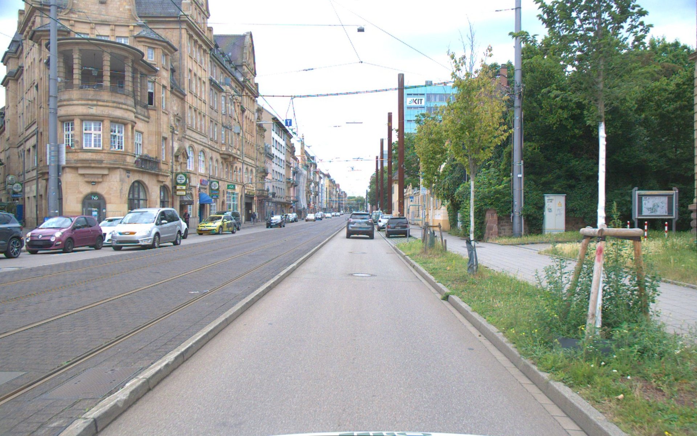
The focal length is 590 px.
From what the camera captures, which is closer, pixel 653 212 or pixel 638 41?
pixel 638 41

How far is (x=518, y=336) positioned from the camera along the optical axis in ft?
22.4

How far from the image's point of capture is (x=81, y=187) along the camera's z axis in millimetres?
39442

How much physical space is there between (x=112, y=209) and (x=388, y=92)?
2145 centimetres

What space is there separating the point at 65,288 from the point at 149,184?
116 ft

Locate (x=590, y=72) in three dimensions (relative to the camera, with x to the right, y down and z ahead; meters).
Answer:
(2.58, -1.48, 6.41)

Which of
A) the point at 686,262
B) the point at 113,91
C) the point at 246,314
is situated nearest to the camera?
the point at 246,314

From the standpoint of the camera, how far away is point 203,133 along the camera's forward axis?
63.5 m

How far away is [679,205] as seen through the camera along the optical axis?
29.6 metres

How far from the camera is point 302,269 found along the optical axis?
16.6 metres

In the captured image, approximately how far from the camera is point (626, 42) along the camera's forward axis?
619 centimetres

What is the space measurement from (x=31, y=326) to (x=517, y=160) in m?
25.9

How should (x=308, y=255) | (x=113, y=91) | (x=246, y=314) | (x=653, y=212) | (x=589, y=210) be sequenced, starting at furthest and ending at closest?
(x=113, y=91), (x=589, y=210), (x=653, y=212), (x=308, y=255), (x=246, y=314)

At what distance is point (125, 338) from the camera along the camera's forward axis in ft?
22.7

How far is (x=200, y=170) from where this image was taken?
6235 centimetres

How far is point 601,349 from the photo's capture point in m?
5.65

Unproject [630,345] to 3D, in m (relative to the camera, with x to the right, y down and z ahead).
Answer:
(2.66, 1.20, 5.65)

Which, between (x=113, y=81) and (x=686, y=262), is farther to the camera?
(x=113, y=81)

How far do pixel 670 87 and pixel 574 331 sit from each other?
2815 centimetres

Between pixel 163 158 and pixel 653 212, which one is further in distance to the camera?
pixel 163 158

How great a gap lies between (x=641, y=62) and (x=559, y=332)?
2.96 m

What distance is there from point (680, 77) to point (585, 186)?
22.6 feet

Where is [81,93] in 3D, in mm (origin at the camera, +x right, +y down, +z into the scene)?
(-18100, -7643, 38886)
